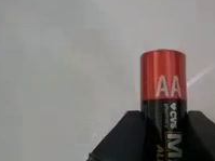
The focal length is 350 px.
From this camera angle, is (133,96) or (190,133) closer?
(190,133)

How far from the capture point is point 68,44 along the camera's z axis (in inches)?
9.96

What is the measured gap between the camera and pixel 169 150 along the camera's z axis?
0.090 m

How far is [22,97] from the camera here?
0.267 m

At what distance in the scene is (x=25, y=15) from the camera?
0.272 m

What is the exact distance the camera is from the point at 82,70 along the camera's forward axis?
24.6 cm

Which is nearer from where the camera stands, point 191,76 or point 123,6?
point 191,76

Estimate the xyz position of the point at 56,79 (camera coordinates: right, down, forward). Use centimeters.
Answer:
(-3.6, -0.1, 25.5)

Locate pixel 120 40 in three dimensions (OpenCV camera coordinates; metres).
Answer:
(0.009, -0.027, 0.235)

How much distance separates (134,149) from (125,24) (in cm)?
16.6

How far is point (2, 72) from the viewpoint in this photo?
27.7cm

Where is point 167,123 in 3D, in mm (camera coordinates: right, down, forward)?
(16, 11, 92)

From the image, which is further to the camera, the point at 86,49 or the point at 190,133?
the point at 86,49

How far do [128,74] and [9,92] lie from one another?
0.099m

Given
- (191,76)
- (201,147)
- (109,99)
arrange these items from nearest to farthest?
(201,147), (191,76), (109,99)

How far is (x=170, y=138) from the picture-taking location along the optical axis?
0.091m

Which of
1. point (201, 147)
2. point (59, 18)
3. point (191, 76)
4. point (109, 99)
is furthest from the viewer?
point (59, 18)

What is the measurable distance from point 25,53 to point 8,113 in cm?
4.7

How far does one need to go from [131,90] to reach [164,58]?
13.3 centimetres

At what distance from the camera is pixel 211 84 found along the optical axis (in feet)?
0.676

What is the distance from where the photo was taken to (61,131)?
24.9 centimetres

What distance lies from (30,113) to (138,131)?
186 mm
